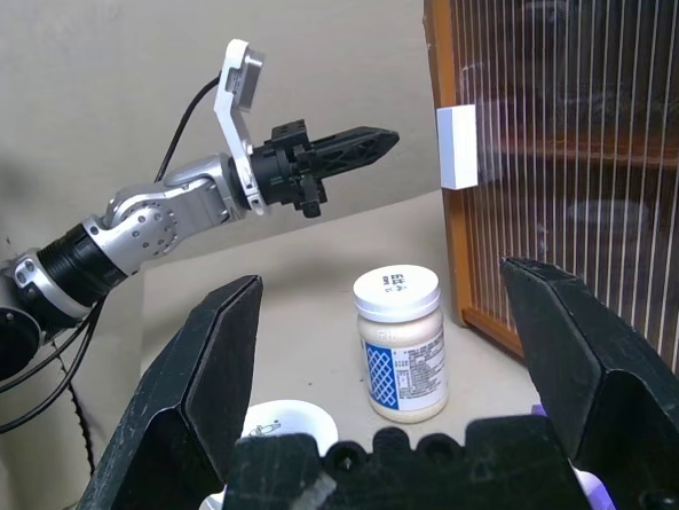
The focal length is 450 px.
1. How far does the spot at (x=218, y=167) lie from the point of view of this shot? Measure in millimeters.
Maybe 350 millimeters.
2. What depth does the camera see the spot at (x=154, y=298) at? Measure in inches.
Estimated at 19.7 inches.
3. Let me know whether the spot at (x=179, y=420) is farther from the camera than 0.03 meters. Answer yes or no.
yes
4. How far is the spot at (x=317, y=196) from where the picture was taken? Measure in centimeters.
Its depth is about 36.6 centimeters.
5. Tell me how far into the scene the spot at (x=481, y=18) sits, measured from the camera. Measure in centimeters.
Approximately 28.5 centimeters.
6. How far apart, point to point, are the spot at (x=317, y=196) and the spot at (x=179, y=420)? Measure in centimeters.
About 30.8 centimeters, straight-line.
